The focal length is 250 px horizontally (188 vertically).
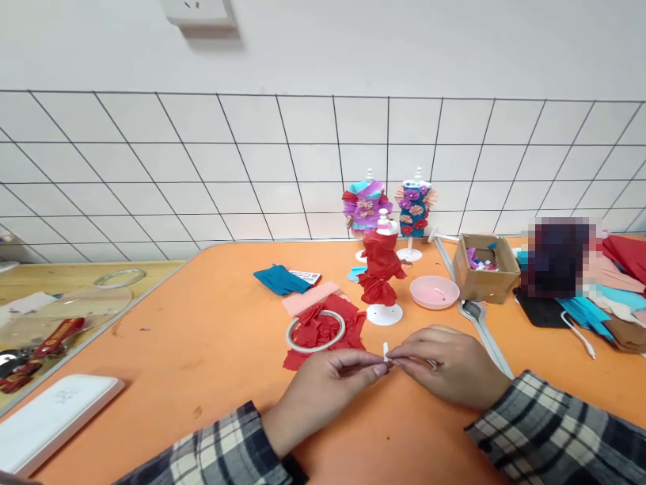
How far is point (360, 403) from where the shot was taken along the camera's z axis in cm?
29.9

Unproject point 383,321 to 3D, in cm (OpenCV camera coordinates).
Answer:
(9.9, 17.4, 39.8)

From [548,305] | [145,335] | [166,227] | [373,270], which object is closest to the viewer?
[373,270]

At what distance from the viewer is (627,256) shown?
0.334 meters

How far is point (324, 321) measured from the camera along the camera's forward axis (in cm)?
41.3

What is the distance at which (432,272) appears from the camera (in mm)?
498

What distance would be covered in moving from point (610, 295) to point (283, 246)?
67.9 centimetres

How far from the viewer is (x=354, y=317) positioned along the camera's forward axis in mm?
411

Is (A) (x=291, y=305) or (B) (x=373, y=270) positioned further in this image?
(A) (x=291, y=305)

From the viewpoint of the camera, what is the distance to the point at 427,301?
1.353 feet

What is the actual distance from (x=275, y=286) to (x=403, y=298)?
0.810ft

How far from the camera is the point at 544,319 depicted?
12.82 inches

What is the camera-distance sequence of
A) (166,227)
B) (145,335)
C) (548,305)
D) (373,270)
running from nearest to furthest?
(373,270), (548,305), (145,335), (166,227)

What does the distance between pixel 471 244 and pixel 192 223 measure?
668 millimetres

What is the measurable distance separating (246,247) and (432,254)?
0.454m

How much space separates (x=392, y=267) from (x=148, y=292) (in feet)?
1.609

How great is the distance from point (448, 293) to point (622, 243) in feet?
1.264

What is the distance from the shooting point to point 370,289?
322mm

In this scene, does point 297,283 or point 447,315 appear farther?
point 297,283

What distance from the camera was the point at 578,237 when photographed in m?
0.306

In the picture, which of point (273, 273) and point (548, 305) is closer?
point (548, 305)

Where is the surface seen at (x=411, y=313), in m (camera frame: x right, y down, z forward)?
(0.150, 0.162, 0.399)

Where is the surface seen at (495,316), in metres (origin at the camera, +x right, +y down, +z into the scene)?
(0.296, 0.172, 0.369)
